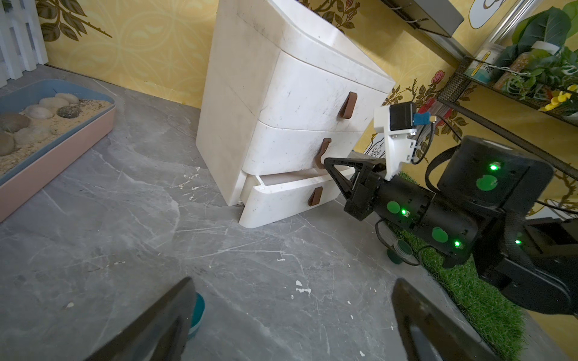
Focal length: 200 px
Camera view: the bottom drawer at column 275, row 196 left or right of the gripper?
1. left
2. right
1. left
